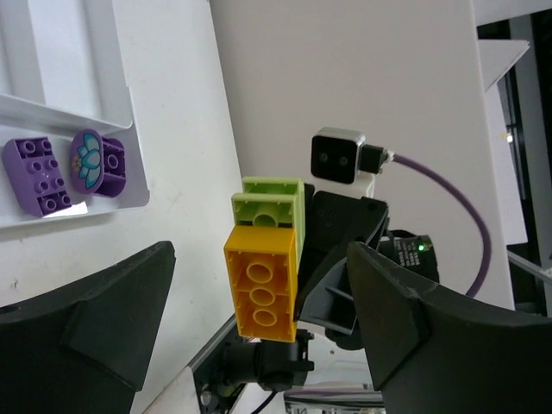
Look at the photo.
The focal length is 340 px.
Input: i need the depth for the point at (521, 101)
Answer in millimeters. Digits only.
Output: 3221
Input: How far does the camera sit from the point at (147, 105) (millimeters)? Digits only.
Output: 466
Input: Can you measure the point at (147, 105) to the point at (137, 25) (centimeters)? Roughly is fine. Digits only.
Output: 12
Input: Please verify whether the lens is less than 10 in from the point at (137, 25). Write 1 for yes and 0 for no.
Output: 0
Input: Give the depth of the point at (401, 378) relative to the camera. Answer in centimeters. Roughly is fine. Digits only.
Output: 9
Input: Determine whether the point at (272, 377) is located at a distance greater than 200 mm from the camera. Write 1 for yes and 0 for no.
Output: 1
